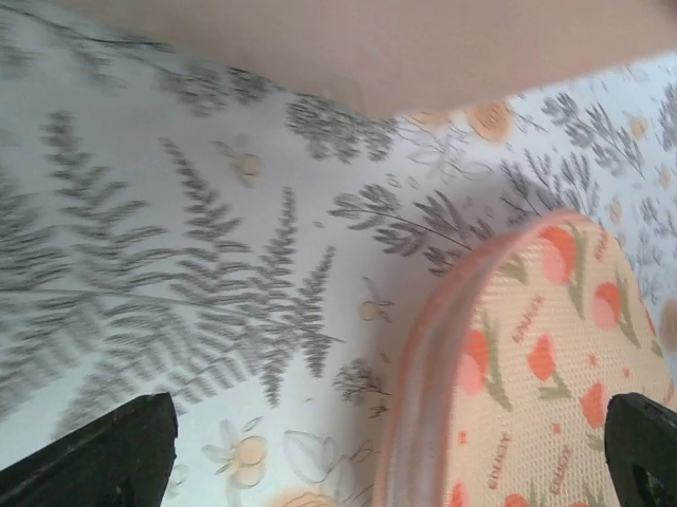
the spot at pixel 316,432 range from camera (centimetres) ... 17
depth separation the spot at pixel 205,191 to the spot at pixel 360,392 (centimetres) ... 3
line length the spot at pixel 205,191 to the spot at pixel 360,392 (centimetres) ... 10
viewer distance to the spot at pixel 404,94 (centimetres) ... 15
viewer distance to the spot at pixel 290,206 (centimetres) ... 17
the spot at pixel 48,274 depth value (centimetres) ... 14
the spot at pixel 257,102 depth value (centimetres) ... 17
